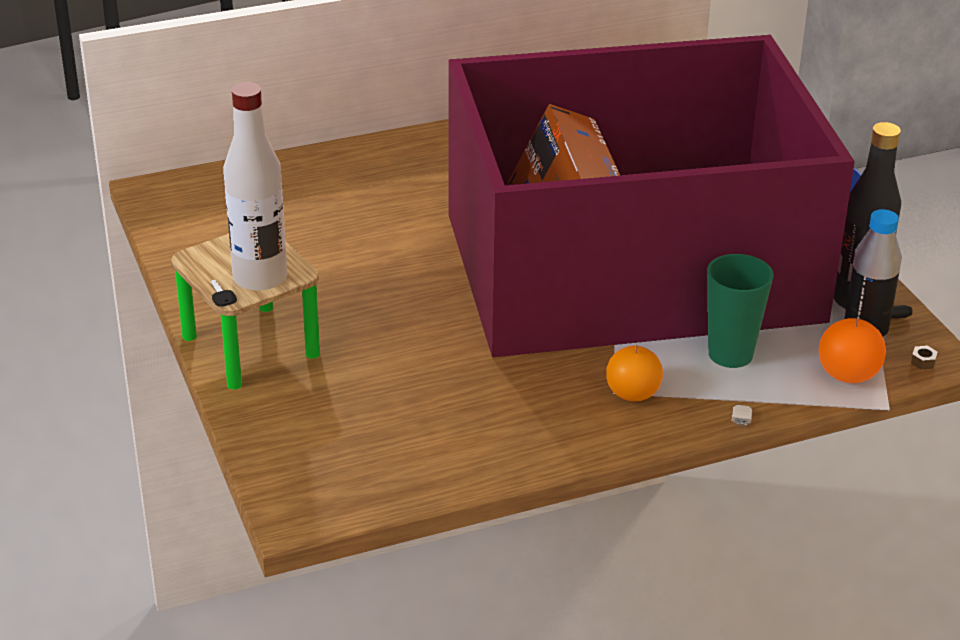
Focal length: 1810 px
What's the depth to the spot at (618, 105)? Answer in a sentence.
The distance between the lens and the spot at (618, 105) is 2.22 meters.
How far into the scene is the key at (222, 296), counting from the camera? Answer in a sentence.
From where the picture was taken, the key at (222, 296) is about 1.95 meters away.
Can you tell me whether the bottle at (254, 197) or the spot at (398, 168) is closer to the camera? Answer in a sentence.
Weighing the bottle at (254, 197) against the spot at (398, 168) for camera distance, the nearer is the bottle at (254, 197).
